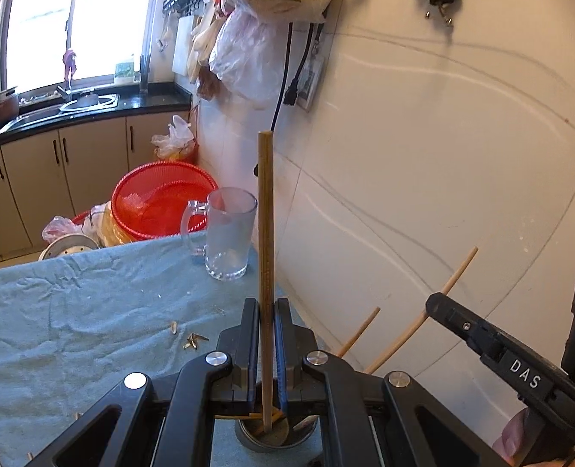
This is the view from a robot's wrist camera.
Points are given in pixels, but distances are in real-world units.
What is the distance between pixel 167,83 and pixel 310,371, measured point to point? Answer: 187.3 cm.
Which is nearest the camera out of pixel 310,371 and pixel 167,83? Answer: Pixel 310,371.
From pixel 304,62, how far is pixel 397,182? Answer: 30.6 cm.
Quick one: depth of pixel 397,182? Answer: 36.8 cm.
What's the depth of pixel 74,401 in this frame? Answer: 21.0 cm.
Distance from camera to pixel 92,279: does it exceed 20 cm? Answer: Yes.
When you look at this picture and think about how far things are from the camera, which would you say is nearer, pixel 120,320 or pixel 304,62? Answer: Pixel 120,320.
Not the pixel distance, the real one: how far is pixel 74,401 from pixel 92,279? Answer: 23.1 cm.
